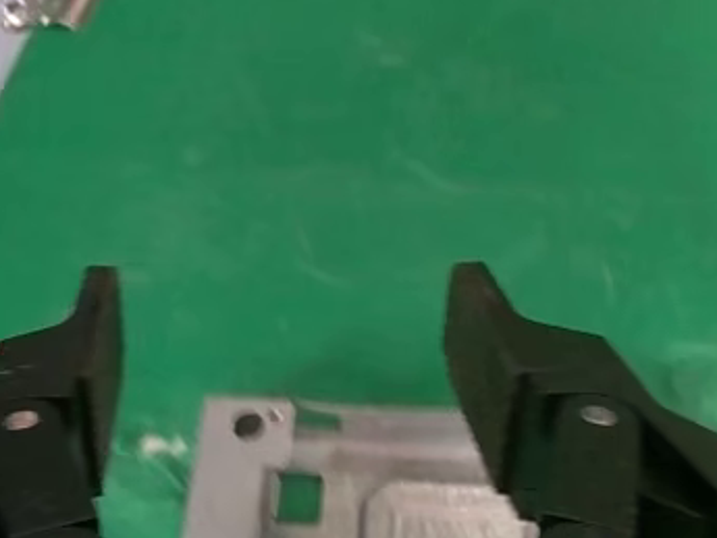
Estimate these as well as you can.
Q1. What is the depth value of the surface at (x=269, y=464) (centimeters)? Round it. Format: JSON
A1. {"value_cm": 26}

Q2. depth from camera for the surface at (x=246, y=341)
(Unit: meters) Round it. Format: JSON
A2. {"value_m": 0.29}

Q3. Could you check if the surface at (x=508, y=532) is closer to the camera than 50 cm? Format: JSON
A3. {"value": true}

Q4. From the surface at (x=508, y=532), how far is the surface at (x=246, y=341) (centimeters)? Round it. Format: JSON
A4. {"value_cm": 10}

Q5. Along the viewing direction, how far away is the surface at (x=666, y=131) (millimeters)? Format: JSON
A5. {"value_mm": 329}

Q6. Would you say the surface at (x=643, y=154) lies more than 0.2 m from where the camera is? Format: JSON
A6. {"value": true}

